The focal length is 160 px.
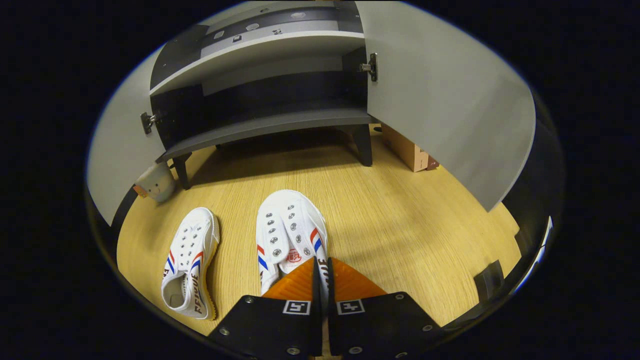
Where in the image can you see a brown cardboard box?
(408, 150)

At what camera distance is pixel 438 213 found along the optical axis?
23.8cm

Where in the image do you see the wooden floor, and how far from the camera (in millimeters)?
(400, 220), 241 millimeters

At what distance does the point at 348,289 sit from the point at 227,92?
62.0cm

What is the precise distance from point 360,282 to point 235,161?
45.7 centimetres

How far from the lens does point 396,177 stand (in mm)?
327

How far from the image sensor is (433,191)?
28.3cm

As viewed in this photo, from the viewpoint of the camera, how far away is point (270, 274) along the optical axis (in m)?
0.118

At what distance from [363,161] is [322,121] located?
0.516ft

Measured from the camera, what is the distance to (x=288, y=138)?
1.657 feet

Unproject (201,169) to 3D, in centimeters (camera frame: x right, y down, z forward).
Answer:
(-38.3, -5.4, 40.3)

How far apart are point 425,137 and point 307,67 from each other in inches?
18.52

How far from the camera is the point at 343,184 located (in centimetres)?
32.0

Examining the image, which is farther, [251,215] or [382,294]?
[251,215]

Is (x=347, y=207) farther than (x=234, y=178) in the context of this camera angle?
No

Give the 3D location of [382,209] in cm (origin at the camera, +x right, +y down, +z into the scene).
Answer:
(11.0, 5.2, 26.3)

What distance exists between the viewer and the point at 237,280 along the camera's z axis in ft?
0.535

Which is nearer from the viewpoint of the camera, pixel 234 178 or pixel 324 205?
pixel 324 205

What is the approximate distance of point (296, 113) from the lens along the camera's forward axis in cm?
28.8
